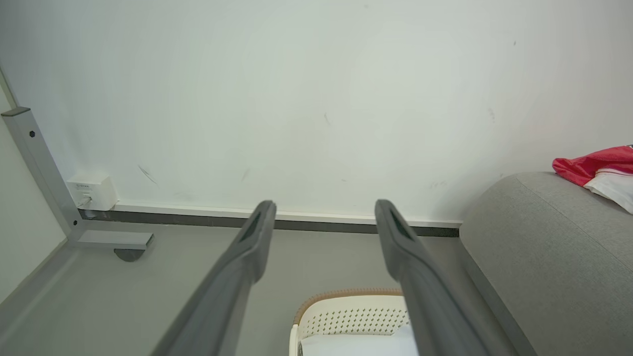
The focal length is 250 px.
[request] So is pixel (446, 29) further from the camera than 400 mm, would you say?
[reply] Yes.
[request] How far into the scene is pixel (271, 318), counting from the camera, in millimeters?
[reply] 548
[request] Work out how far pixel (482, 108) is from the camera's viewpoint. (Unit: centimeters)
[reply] 63.4
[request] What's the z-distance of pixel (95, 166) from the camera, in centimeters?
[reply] 65.6
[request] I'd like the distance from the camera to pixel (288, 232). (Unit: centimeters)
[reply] 79.3
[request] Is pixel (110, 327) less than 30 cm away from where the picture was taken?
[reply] No.
